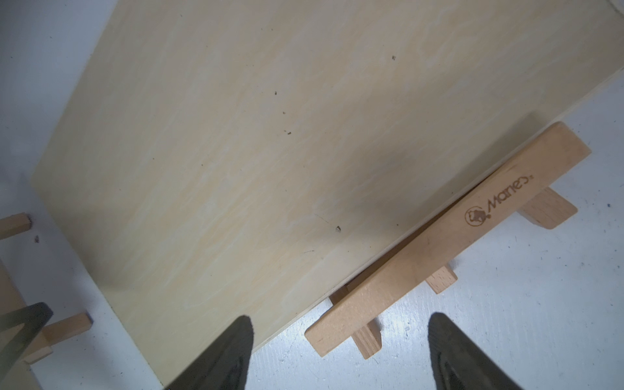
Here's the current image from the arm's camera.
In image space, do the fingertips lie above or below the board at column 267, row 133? below
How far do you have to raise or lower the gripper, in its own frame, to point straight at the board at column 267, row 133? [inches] up 2.2in
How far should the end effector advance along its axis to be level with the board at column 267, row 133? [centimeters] 11.4cm
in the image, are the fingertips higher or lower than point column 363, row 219 lower
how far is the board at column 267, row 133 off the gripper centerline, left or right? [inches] left 1.9in
